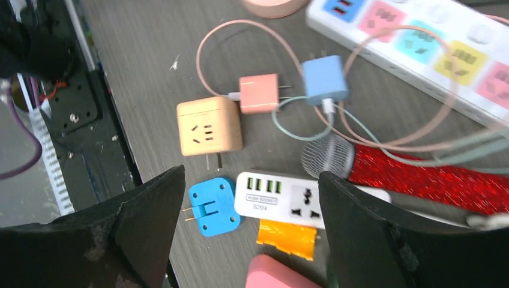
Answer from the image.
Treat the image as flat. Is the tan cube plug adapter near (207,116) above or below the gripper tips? Above.
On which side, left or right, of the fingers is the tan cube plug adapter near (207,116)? Left.
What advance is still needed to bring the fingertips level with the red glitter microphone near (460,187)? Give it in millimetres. Approximately 40 millimetres.
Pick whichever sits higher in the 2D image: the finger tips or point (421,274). The finger tips.
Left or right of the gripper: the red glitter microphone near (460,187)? Right.
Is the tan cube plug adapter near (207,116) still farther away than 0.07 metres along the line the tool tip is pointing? Yes.
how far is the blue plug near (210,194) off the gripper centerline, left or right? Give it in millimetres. Left: 51 millimetres.
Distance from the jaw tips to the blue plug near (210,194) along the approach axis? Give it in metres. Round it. Approximately 0.07 metres.
